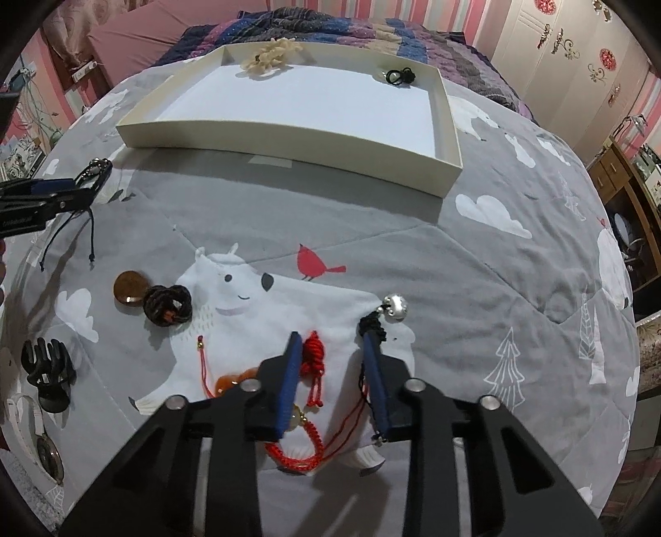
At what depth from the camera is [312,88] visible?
0.236 metres

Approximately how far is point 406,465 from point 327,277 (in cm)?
11.8

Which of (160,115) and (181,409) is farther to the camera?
(160,115)

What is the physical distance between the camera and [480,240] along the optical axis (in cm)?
16.5

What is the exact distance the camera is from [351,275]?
0.482 ft

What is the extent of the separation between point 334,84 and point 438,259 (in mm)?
240

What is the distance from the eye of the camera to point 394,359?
9.5 centimetres

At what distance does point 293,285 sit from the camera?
0.465ft

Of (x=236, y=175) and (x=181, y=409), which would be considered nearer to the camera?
(x=181, y=409)

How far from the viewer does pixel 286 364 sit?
0.295 ft

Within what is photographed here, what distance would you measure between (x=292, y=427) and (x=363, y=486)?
0.053 m

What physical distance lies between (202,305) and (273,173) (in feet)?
0.348

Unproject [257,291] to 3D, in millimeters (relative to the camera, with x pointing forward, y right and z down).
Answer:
(139, -41, 11)

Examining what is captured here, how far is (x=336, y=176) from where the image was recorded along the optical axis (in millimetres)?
178

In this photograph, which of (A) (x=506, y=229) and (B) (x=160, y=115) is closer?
(A) (x=506, y=229)

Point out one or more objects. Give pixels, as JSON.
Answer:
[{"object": "red cord knot", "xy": [313, 355]}]

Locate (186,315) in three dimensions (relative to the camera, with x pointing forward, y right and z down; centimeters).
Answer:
(12.5, -8.1, 2.5)

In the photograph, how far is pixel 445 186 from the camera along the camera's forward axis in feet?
0.540
